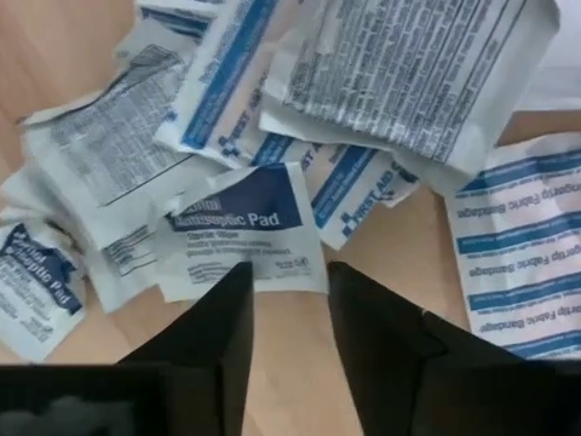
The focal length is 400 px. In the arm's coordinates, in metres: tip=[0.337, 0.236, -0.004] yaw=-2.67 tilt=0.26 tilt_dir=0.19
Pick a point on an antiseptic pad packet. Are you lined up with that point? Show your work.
Antiseptic pad packet: at (240, 236)
Where the gripper would land: (302, 284)
Error right in the picture ≈ -0.014 m
Error up in the picture ≈ 0.016 m
Picture right, in the arm's axes = (cos(yaw), sin(yaw)) = (cos(-2.67), sin(-2.67)) = (-0.891, -0.454)
Picture up, in the arm's axes = (-sin(yaw), cos(yaw)) = (0.454, -0.891)
Move = error right · picture right + error up · picture up = -0.014 · (-0.891, -0.454) + 0.016 · (0.454, -0.891) = (0.020, -0.008) m
New position = tip + move = (0.337, 0.236) + (0.020, -0.008) = (0.357, 0.228) m
Length of the move = √(0.020² + (-0.008)²) = 0.022 m
Lined up (within 0.02 m)? 0.022 ≥ 0.02, so no
